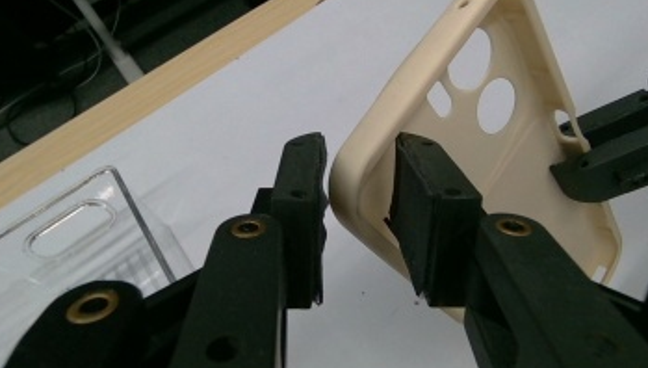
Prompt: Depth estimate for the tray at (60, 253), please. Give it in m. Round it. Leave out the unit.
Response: 0.32

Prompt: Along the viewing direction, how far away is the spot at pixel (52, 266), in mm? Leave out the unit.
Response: 314

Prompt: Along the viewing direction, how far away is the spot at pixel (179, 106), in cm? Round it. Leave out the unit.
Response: 40

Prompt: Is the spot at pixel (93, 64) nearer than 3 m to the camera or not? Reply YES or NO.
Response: YES

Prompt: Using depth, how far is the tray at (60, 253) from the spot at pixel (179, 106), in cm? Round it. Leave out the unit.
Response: 16

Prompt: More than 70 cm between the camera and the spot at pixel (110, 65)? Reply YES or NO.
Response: YES

